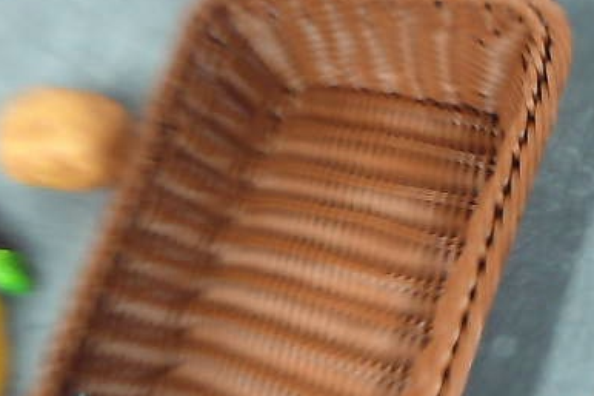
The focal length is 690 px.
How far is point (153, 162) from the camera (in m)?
0.331
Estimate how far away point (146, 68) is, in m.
0.439
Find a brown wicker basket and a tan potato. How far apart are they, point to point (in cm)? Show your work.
Brown wicker basket: pixel (270, 335), depth ≈ 34.9 cm
Tan potato: pixel (57, 137), depth ≈ 38.2 cm
Difference in the image plane ≈ 16.0 cm
Depth difference = 38.2 - 34.9 = 3.3 cm
Distance = √(difference in the image plane² + depth difference²) = √(16.0² + 3.3²) = 16.3 cm
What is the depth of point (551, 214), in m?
0.318
